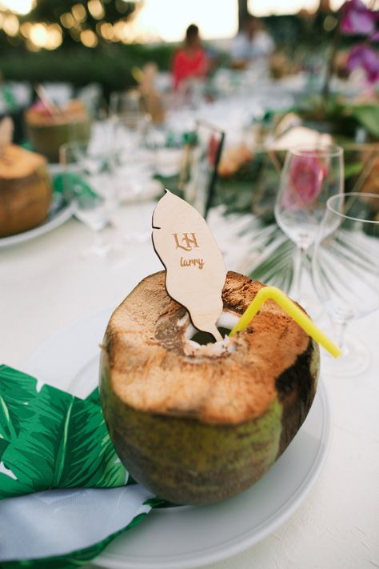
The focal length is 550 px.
Does the point at [68, 285] or the yellow bendy straw at [290, 312] sit farther from the camera? the point at [68, 285]
At what distance from the camera does the stemmed glass at [306, 198] appear? 63.3 centimetres
Judging from the image, how far is the point at [152, 385] from the stemmed glass at [306, 198]? 37.0 centimetres
Estimate the camera's range to the point at [296, 478]. 37.6 centimetres
Depth of the coconut drink at [203, 379] from the viewer? 34.4 centimetres
What's the camera's distance to the point at [377, 374]? 52.1 centimetres
What's the camera depth reading for the point at [152, 385]? 34.0 centimetres
